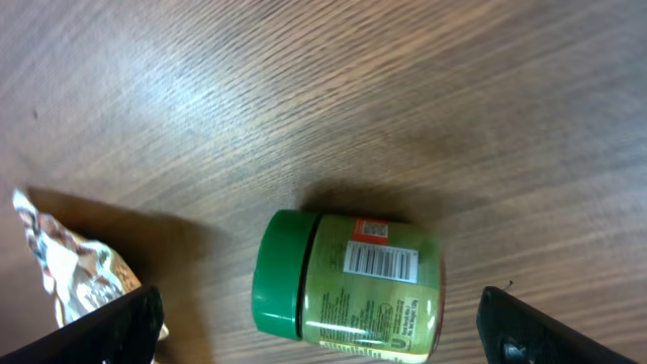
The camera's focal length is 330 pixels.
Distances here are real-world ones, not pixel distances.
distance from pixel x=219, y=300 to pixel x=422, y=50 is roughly 22 centimetres
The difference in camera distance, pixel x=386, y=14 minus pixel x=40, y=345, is 9 centimetres.
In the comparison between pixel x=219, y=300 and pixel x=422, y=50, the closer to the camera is pixel x=422, y=50.
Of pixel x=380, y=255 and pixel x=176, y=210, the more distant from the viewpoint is pixel x=176, y=210.
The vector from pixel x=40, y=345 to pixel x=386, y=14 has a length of 16 centimetres.
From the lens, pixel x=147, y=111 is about 20 centimetres away.
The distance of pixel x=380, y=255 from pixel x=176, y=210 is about 15 centimetres.
